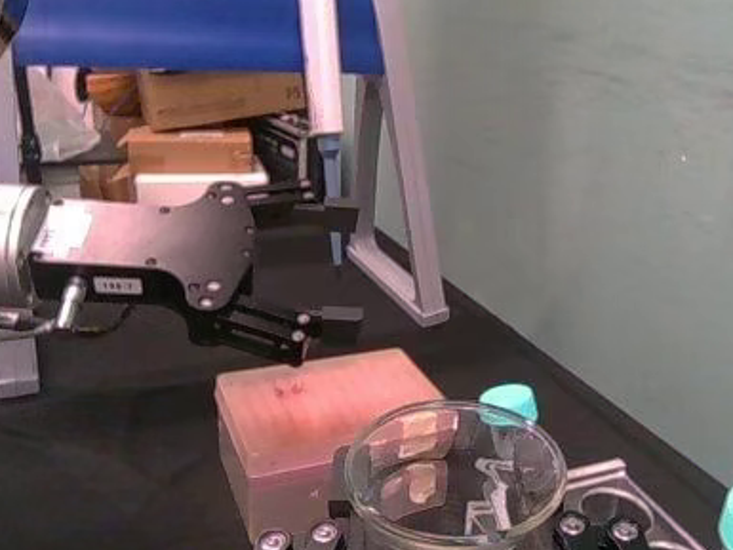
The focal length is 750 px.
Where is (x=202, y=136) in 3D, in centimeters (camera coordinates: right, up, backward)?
(-40.0, 34.3, -184.6)

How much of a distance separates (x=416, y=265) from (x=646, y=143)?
48.0cm

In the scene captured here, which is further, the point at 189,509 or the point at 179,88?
the point at 179,88

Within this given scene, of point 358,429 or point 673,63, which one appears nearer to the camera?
point 358,429

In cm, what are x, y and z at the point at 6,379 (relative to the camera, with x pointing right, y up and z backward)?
(-22.7, -6.5, -49.4)

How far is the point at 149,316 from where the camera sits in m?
0.615

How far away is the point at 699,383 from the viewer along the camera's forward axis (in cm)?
92.0

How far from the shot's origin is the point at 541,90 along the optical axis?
1.115 metres

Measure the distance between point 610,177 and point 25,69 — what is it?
34.25 inches

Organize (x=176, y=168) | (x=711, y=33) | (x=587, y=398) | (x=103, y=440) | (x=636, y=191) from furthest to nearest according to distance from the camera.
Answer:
1. (x=176, y=168)
2. (x=636, y=191)
3. (x=711, y=33)
4. (x=587, y=398)
5. (x=103, y=440)

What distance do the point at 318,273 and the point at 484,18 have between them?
0.711 metres

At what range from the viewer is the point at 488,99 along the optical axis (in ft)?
4.089

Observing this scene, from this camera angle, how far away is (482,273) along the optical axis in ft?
4.417

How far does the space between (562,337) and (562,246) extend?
0.145 m

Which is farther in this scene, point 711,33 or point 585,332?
point 585,332

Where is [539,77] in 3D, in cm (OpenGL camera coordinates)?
(26.6, 30.3, -111.5)

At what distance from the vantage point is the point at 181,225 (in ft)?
1.169

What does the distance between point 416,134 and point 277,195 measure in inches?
9.23

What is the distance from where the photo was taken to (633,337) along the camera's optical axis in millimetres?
1014

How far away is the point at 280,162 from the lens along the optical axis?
1.846 m

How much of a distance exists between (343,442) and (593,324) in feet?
2.545

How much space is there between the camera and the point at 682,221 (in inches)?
35.52

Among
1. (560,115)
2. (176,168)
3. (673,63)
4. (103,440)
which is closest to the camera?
(103,440)
